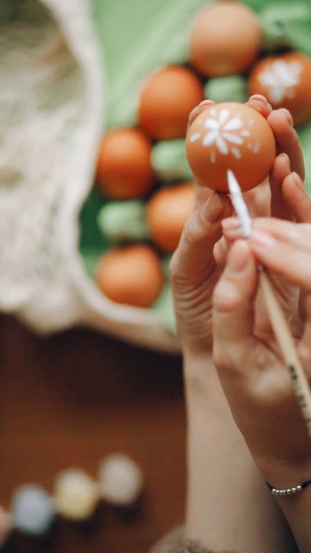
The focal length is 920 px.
How far away does the brown egg at column 230, row 146 sit from the point where this was shot?
About 463 mm.
how far away is point column 216, row 151 from the brown egg at column 230, row 146
About 7 mm.
Point column 274, row 44 is how far from the camera?
About 662 mm.
Which is at a greater distance from the camera, point column 216, row 151 or point column 259, row 38?
Point column 259, row 38.
Estimate depth: point column 310, row 456.
About 450 mm.
Let me check the distance from point column 259, row 38 to point column 274, row 44.
About 12 mm.
